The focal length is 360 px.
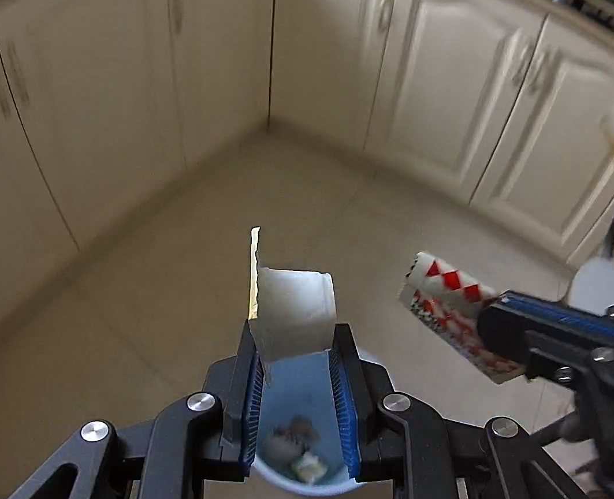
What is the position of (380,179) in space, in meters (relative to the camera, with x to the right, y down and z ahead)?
(0.255, -0.241, 1.256)

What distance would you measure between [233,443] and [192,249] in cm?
96.7

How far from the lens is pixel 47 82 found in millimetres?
565

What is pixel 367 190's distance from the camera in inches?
47.64

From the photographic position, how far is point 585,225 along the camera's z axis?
959 mm

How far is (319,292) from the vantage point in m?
0.115

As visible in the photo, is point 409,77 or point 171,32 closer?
point 171,32

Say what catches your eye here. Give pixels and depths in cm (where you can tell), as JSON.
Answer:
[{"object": "tiled floor", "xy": [352, 213], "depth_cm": 113.3}, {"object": "wrapper", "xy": [444, 300]}, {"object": "blue trash bin", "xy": [294, 421]}, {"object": "white carton", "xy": [297, 309], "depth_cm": 11.1}]

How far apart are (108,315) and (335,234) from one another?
25.88 inches

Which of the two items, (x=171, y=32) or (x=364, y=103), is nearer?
(x=171, y=32)

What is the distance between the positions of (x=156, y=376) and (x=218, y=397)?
2.537 feet

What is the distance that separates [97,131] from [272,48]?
72.6cm

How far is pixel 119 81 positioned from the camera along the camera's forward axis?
2.400ft

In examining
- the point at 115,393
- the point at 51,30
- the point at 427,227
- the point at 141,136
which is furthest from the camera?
the point at 427,227

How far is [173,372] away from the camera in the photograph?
756 mm

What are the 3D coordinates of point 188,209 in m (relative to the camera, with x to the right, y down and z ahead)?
(-0.357, -0.121, 1.080)

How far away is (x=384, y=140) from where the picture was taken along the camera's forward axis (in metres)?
1.237

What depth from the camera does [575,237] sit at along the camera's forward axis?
1.009m
